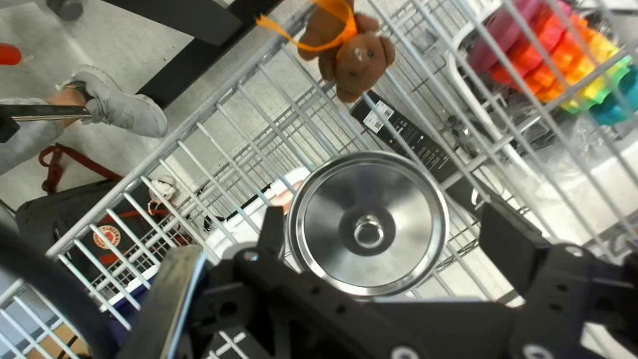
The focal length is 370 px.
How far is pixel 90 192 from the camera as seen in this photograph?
0.970 m

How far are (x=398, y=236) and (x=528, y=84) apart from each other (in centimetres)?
48.1

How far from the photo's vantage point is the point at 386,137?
0.719 metres

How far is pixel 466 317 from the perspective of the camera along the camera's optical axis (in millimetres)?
89

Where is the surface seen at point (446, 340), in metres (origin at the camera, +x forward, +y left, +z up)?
(0.082, -0.028, -0.036)

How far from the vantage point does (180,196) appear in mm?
1037

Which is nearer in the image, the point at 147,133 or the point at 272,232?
the point at 272,232

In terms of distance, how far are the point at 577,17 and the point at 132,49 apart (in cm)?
98.3

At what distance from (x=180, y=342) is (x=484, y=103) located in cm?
71.2

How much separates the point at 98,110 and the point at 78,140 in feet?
0.894

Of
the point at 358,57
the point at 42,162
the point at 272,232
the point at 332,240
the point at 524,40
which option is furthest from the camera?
the point at 42,162

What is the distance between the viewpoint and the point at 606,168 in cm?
64.3

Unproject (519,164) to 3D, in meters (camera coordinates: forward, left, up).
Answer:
(0.672, -0.366, 0.029)

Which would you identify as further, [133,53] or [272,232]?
[133,53]

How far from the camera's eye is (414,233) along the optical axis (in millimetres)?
245

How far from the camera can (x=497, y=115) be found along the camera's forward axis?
0.701 metres

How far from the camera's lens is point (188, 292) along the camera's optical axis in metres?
0.093

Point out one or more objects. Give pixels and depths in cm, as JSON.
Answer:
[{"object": "lid", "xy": [338, 199], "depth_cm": 24.7}, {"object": "silver pot", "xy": [445, 220], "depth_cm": 23.5}, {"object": "brown bear", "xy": [361, 63], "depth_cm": 21.2}]
